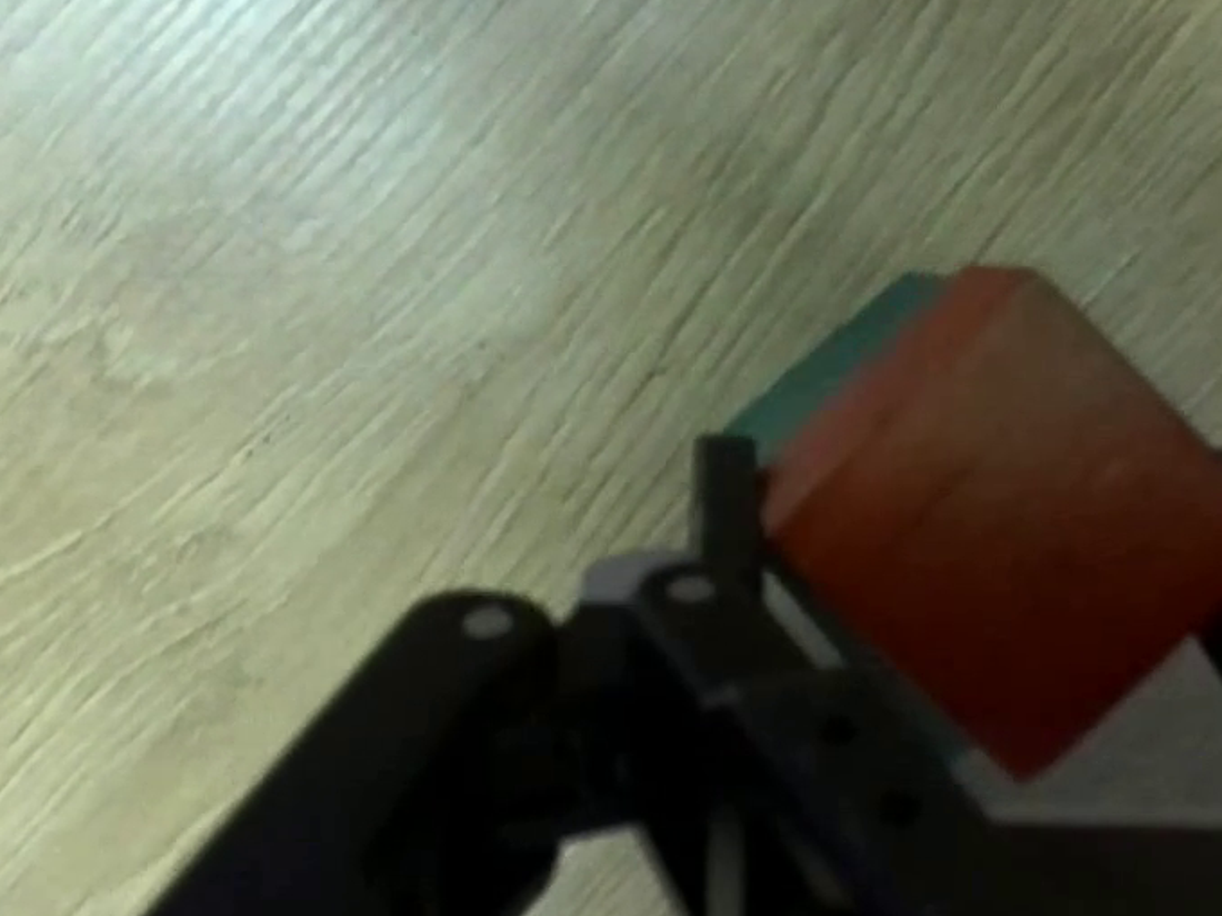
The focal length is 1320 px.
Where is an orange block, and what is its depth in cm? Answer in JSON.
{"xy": [1019, 524], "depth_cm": 14.3}
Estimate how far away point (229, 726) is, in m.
0.225
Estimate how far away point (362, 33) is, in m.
0.215
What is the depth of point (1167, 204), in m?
0.233
